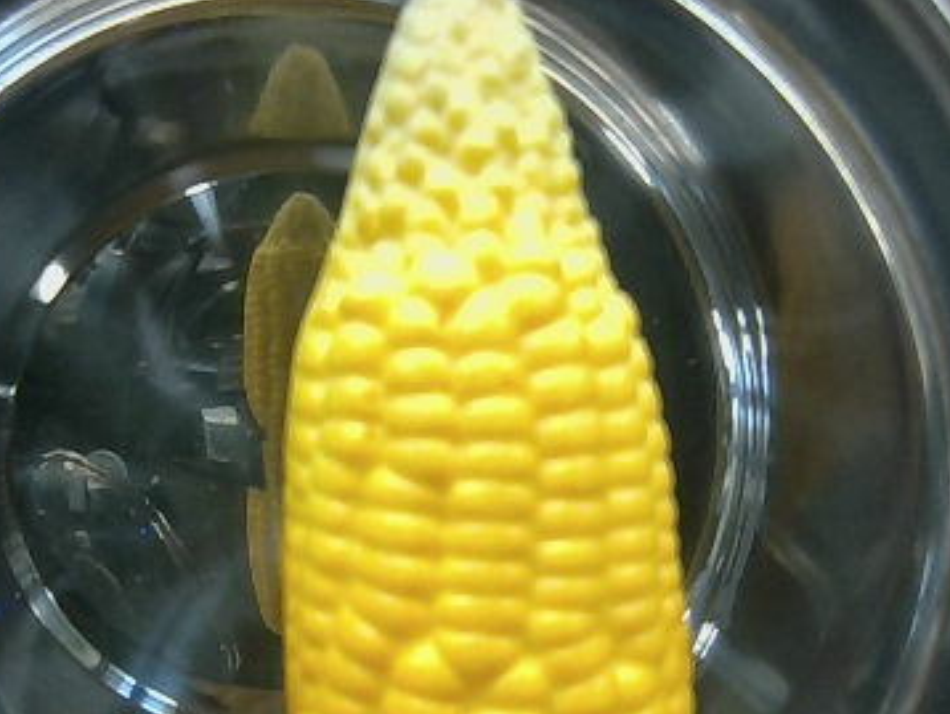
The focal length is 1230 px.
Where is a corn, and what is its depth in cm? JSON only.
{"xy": [489, 667], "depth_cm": 11.6}
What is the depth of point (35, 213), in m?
0.257
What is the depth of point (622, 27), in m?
0.201
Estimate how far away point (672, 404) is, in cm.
27.4
